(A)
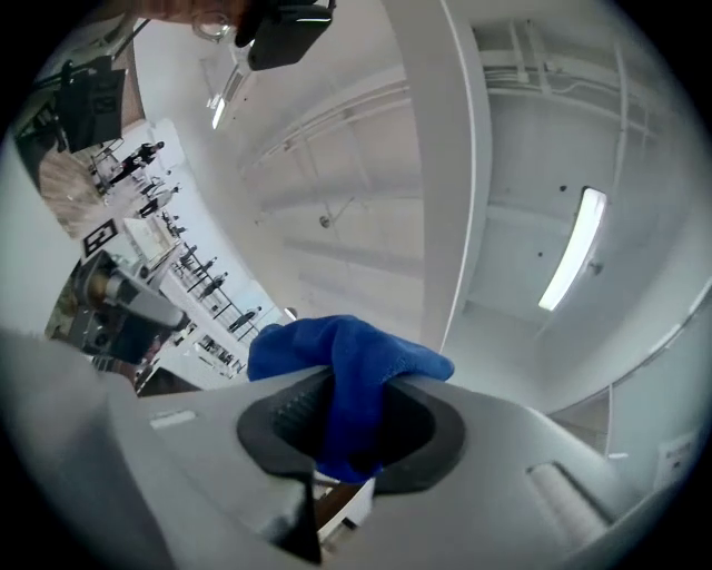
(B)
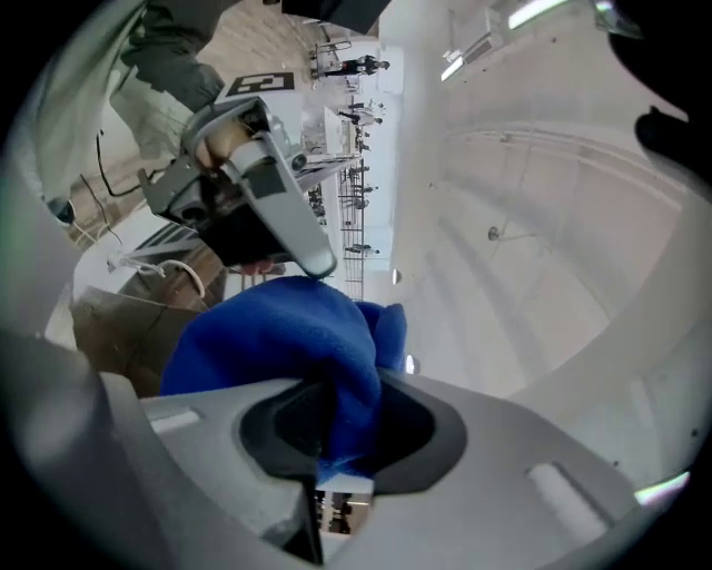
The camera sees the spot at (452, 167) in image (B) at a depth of 12 feet.
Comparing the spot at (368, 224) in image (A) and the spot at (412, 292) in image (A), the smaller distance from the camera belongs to the spot at (368, 224) in image (A).
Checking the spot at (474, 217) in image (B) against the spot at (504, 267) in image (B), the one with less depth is the spot at (504, 267) in image (B).
